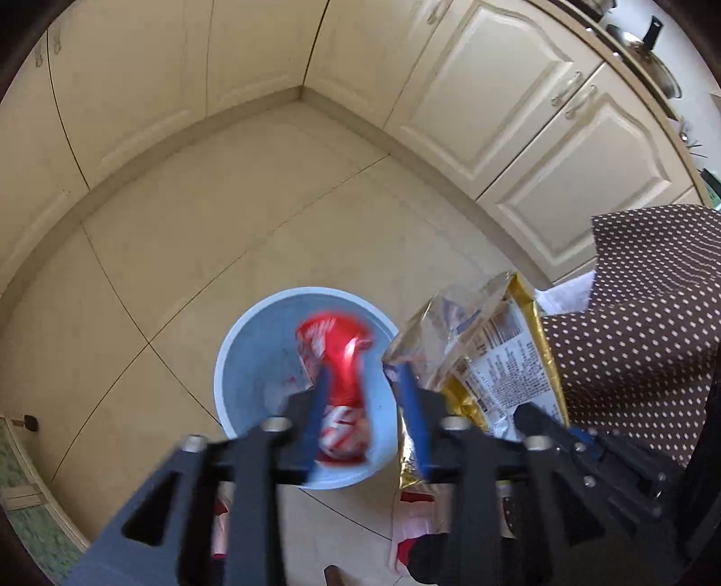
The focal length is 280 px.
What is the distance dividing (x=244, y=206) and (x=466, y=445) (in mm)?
734

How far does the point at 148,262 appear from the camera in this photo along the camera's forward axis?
0.511 meters

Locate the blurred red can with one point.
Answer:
(340,383)

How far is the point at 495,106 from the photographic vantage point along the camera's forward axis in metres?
0.563

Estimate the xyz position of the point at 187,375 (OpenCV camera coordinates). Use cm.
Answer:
(-35.4, 14.8, 46.3)

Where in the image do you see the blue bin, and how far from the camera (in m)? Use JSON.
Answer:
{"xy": [238, 360], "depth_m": 0.322}

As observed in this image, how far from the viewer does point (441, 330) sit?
172 mm

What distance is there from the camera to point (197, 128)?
2.071 feet

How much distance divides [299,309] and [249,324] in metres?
0.081

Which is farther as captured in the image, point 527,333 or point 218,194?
point 218,194

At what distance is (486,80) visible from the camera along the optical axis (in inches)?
20.36

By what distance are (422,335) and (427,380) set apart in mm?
30

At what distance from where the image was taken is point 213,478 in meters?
0.061

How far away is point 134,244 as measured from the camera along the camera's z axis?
50.8cm

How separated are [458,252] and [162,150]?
988 mm

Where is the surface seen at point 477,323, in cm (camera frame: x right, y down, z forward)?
(6.7, 1.3, 15.2)

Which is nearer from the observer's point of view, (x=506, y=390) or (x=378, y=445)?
(x=506, y=390)

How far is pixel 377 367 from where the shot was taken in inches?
16.25

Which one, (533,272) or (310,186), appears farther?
(533,272)
